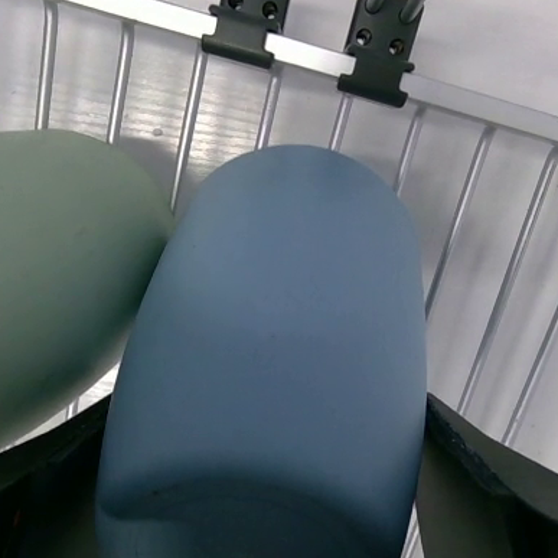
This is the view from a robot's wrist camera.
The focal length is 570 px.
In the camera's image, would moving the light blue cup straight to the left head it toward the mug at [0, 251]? yes
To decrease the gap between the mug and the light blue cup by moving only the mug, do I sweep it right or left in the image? right
